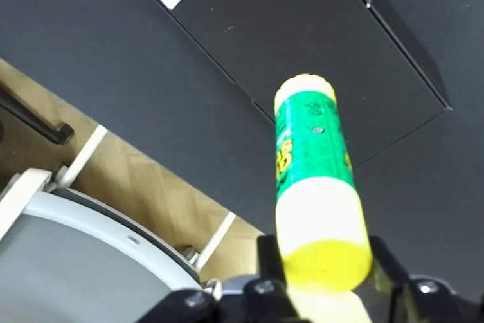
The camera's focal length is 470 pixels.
**For horizontal centring in the photo, must the box seen at 329,58 travel left or right?**
left

**Is the glue too wide for gripper fingers that max out at 15 mm? Write 1 for yes and 0 for no.**
1

**Within the camera frame, is the box seen at 329,58 situated up or down from the glue?**
up

**Which way does the box seen at 329,58 need to move relative to the camera to reach the glue, farther or closer?**
closer

